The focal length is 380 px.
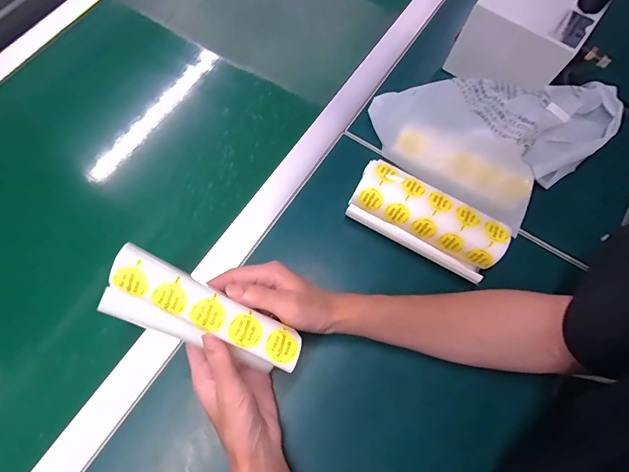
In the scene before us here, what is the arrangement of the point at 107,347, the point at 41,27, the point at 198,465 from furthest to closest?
1. the point at 41,27
2. the point at 107,347
3. the point at 198,465

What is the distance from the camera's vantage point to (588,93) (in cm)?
49.4

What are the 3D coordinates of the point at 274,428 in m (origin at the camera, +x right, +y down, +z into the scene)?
(-0.038, 0.178, 0.351)

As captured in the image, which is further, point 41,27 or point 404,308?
point 41,27

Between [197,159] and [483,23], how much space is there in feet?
1.274

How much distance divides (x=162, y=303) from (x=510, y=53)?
0.500m

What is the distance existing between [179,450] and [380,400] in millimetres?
205

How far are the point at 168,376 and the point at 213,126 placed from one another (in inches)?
12.52

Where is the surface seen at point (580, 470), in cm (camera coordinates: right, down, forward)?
(18.5, 16.5, 28.7)

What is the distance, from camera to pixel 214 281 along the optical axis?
1.167ft

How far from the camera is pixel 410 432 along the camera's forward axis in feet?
1.241

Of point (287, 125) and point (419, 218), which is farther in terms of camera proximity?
point (287, 125)

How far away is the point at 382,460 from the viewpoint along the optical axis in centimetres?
37.2

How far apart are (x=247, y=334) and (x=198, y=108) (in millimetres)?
349

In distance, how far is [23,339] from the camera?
0.703 metres

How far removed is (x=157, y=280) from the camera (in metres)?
0.282

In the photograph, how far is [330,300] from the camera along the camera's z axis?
0.367 m

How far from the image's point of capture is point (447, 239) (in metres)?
0.420

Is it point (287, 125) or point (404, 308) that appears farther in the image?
point (287, 125)

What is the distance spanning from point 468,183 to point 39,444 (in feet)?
1.793

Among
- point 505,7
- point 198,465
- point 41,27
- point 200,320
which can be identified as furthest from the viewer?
point 41,27

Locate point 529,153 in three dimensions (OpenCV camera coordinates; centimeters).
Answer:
(25.8, -10.0, 49.0)

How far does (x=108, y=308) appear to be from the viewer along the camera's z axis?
0.289 metres
